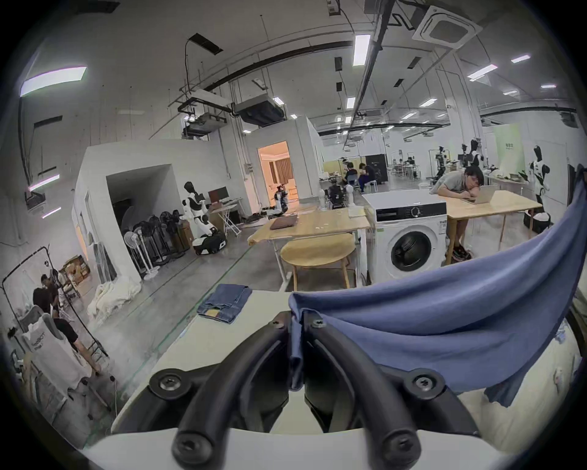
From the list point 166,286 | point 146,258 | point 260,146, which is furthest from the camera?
point 260,146

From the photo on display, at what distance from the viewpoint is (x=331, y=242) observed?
67.89 inches

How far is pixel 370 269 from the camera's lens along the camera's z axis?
1.408m

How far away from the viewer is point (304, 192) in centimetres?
603.0

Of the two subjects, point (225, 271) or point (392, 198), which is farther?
point (225, 271)

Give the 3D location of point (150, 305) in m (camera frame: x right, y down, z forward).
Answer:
(-2.126, 1.047, 1.880)

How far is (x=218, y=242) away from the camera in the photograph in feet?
11.003

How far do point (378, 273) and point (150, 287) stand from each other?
3.542 meters

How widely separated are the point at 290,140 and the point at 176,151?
3.683 m

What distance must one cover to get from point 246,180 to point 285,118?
2618 mm

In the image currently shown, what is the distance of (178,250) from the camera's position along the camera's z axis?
391.7cm

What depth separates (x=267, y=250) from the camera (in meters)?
3.045

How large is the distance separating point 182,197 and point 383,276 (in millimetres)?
4814

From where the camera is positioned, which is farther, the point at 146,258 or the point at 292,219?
the point at 146,258

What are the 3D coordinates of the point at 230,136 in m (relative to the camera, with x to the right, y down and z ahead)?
(-2.145, -3.338, 5.040)

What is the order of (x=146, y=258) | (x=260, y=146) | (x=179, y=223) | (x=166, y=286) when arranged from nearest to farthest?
(x=166, y=286)
(x=146, y=258)
(x=179, y=223)
(x=260, y=146)

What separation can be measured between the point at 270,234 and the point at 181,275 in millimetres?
2358

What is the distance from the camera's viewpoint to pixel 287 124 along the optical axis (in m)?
5.244

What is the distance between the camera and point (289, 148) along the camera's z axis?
553.9 centimetres

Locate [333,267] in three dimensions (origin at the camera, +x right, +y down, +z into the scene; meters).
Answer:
(0.477, 0.391, 2.063)

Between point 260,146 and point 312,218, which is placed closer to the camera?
point 312,218

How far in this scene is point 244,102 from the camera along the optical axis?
384.3 centimetres

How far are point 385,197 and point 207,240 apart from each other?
3156 mm
